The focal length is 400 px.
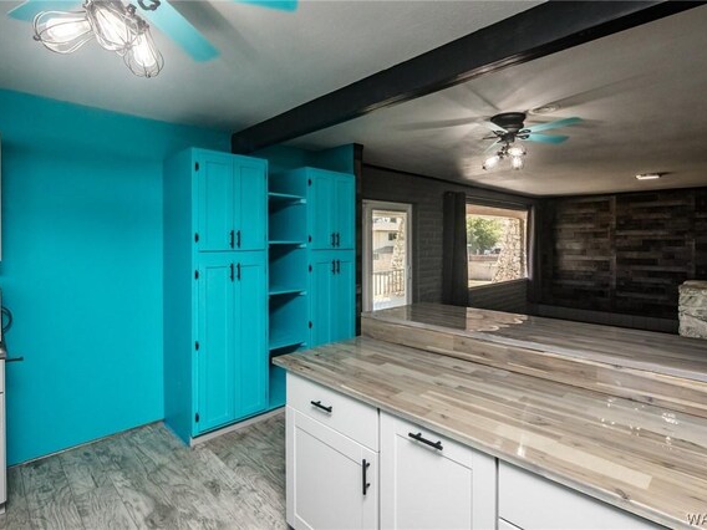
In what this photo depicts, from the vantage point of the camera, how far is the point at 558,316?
816 centimetres

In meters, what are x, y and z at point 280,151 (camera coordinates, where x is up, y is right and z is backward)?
(1.08, -0.69, -3.75)

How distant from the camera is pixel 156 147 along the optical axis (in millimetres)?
2987

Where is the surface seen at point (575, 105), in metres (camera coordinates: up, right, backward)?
(1.09, 1.52, -2.70)

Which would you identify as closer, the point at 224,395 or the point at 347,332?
the point at 224,395

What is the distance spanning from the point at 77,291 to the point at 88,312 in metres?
0.17

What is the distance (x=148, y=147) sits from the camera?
9.68 ft

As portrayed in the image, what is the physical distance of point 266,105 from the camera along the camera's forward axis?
2.67 m

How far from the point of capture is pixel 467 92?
2476 millimetres

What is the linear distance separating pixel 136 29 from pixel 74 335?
2222 mm

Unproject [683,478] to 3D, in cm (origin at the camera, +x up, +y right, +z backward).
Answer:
(-52, 81, -96)

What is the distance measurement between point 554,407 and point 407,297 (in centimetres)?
373

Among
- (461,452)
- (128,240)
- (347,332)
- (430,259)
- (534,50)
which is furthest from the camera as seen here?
(430,259)

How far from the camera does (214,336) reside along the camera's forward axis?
2834 mm

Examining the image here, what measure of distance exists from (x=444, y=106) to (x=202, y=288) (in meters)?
2.10

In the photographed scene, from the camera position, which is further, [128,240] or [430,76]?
[128,240]

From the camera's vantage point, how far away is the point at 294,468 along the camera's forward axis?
73.6 inches

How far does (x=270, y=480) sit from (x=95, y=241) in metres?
1.99

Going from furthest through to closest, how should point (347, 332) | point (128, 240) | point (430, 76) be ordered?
point (347, 332), point (128, 240), point (430, 76)

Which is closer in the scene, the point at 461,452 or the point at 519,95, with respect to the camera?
the point at 461,452

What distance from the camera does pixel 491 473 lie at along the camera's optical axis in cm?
116

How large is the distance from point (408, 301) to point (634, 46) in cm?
364

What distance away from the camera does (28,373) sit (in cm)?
251
